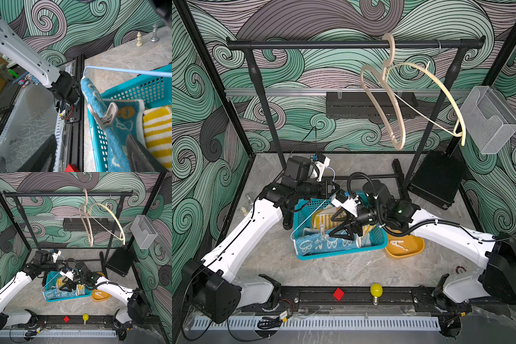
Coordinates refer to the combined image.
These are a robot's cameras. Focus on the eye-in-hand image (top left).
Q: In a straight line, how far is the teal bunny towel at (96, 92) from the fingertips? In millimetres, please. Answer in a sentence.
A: From the end effector fingertips to the teal bunny towel at (96, 92) it is 92mm.
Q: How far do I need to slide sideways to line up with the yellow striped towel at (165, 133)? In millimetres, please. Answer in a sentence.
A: The arm's lateral step to align the jaws with the yellow striped towel at (165, 133) is 143mm right.
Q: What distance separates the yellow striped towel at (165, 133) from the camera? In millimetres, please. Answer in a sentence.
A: The camera is separated from the yellow striped towel at (165, 133) by 184mm.
